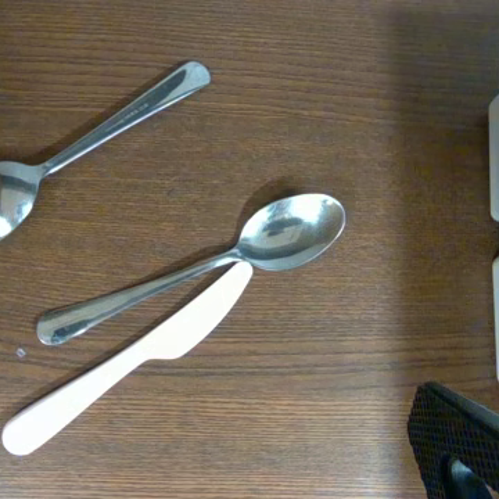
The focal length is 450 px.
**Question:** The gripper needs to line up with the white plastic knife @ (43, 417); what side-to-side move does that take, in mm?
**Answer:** 92mm left

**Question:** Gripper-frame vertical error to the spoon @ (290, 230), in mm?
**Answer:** 39mm down

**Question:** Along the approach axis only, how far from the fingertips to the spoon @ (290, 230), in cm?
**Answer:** Roughly 18.4cm

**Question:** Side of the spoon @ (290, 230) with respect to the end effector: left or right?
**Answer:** Right

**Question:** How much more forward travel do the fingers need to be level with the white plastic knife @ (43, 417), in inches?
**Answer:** Roughly 4.8in

